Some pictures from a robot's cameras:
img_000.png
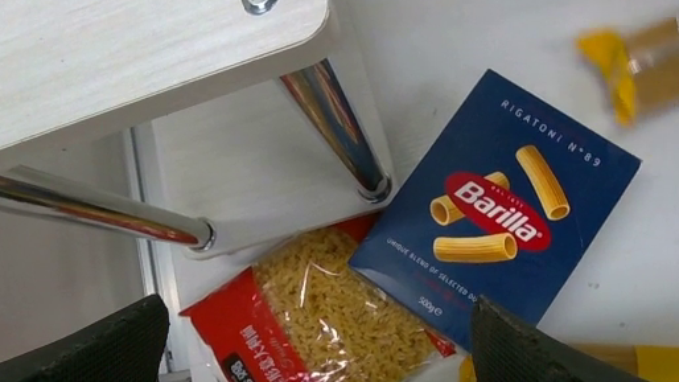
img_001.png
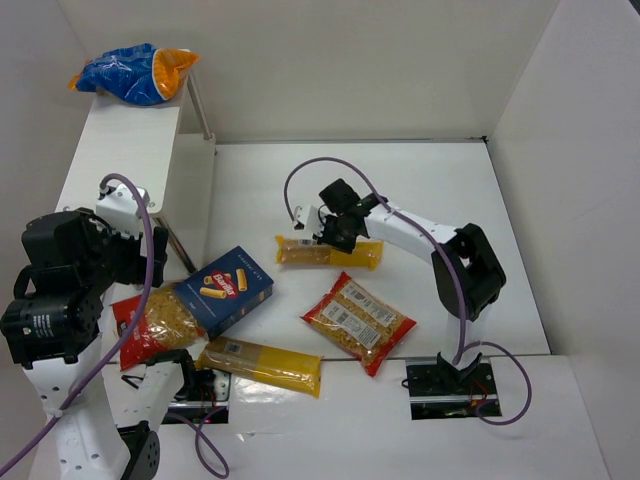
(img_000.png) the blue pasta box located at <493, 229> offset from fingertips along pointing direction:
17 cm.
